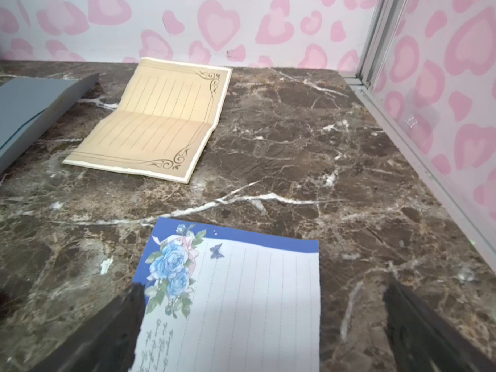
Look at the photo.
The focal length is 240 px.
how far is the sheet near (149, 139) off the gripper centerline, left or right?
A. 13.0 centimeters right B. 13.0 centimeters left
B
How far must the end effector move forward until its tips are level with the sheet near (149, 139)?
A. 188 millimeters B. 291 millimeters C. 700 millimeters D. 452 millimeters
A
